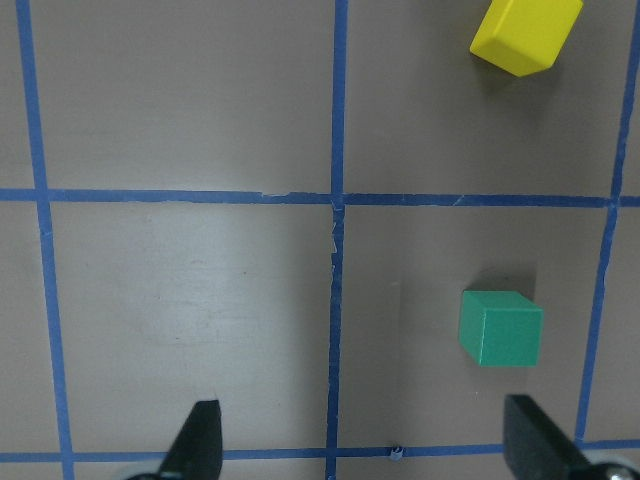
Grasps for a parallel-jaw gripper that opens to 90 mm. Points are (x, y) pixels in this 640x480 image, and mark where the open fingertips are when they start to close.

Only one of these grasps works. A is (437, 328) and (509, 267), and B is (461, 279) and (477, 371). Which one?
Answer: B

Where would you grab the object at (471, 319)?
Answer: [[459, 352], [530, 293]]

